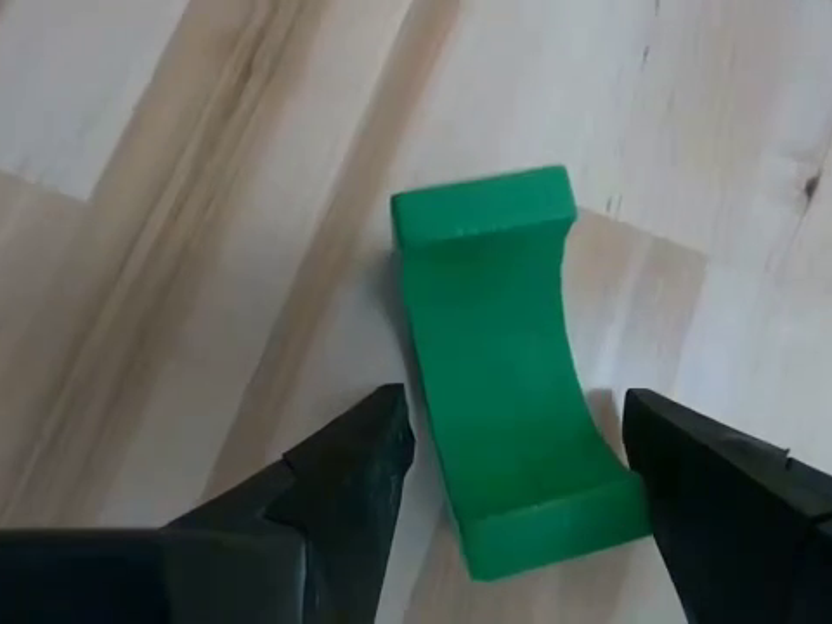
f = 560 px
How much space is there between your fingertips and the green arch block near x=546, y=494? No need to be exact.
That's about 2 cm.
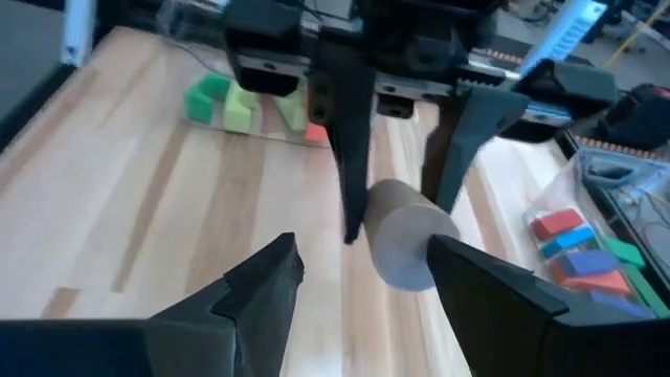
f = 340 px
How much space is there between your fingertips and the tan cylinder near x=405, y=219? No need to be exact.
That's about 2 cm.
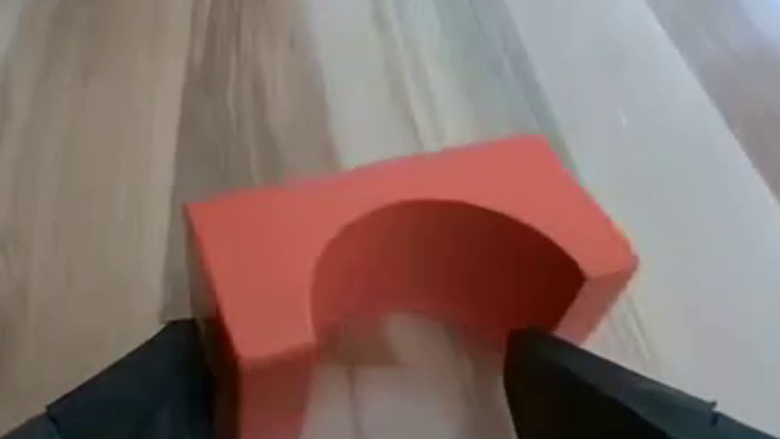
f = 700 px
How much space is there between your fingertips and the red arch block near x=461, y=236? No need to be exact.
That's about 2 cm.
